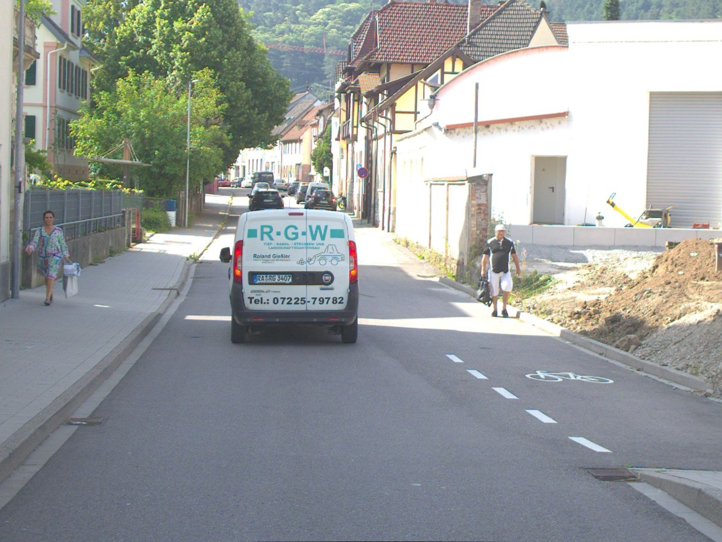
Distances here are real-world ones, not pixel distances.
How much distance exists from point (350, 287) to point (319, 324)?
653 mm

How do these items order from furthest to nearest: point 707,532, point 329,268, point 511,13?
1. point 511,13
2. point 329,268
3. point 707,532

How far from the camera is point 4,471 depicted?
9.33 m

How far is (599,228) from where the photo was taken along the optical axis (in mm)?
37181

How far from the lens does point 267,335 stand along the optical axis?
20952 mm

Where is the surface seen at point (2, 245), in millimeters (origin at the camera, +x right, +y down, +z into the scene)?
(-5771, -402, 24939)

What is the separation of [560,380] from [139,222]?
3111 cm

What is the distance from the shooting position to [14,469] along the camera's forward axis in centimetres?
955

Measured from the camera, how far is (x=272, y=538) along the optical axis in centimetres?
781

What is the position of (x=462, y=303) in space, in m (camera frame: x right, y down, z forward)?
(2.08, 0.65, 31.57)

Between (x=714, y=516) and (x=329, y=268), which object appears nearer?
(x=714, y=516)

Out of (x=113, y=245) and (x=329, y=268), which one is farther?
(x=113, y=245)

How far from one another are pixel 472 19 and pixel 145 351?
191ft

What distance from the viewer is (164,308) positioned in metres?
27.6

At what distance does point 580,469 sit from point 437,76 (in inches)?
2381

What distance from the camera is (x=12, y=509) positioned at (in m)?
8.63

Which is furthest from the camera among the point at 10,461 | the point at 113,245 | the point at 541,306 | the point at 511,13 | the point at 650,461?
the point at 511,13

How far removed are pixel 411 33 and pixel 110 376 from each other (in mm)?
60993

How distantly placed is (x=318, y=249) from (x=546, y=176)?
26.7 m

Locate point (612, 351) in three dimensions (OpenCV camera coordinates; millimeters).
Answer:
(3535, 1117, 21713)

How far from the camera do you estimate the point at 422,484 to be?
31.5ft

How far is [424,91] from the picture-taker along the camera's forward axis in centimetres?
7024

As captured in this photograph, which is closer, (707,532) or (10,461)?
(707,532)
